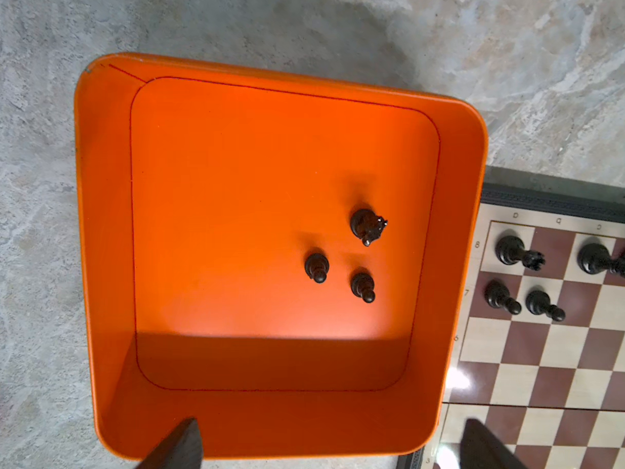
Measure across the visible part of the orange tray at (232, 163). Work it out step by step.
Real size ≈ 18.3 cm
Opposite edges: (82, 256), (468, 256)
Size in the image = 468 − 82 = 386 px
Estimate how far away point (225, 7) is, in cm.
18.9
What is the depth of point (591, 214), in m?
0.228
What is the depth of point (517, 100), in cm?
22.1
